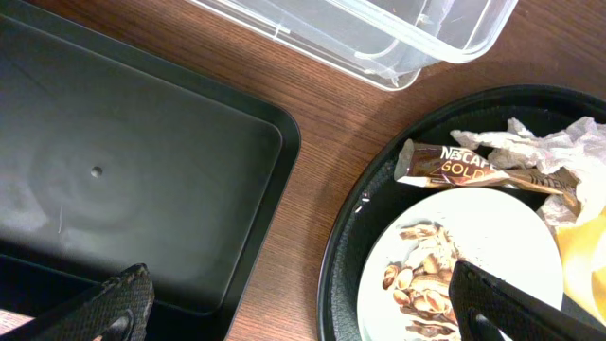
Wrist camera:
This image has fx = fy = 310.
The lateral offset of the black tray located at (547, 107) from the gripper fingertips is 22 cm to the right.
